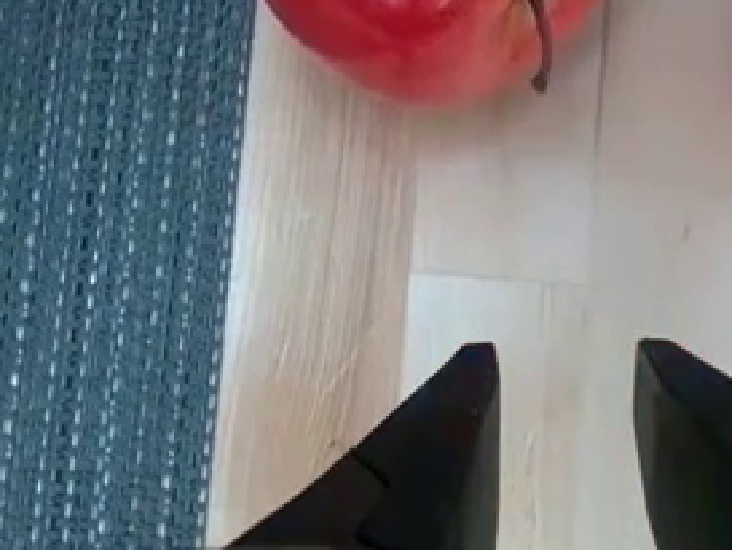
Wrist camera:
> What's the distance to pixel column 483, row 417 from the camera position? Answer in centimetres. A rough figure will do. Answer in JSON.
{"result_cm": 8}
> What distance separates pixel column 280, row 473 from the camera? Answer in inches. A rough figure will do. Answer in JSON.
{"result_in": 8}
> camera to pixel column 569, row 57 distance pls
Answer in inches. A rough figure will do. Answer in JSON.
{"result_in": 8}
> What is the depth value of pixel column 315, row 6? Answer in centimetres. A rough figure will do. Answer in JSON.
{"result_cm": 16}
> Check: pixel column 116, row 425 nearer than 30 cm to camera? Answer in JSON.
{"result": true}
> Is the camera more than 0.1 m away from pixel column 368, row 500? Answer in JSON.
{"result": false}
